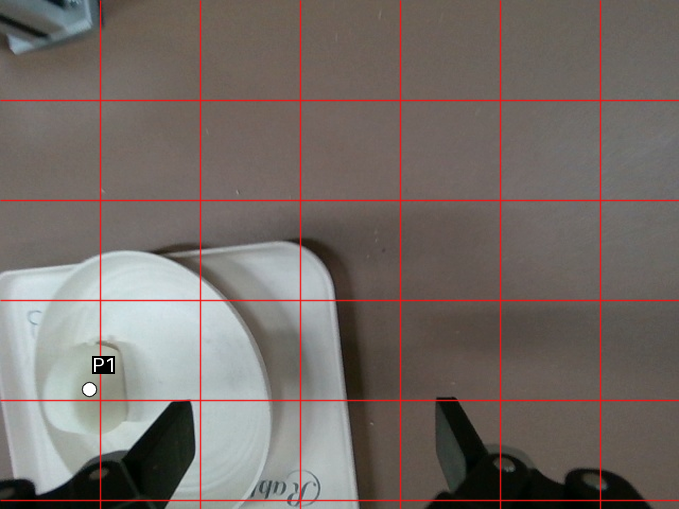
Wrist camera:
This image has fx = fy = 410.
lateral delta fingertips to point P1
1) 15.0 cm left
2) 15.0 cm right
1) 15.0 cm left
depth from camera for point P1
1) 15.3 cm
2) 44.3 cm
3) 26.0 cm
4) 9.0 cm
3) 26.0 cm
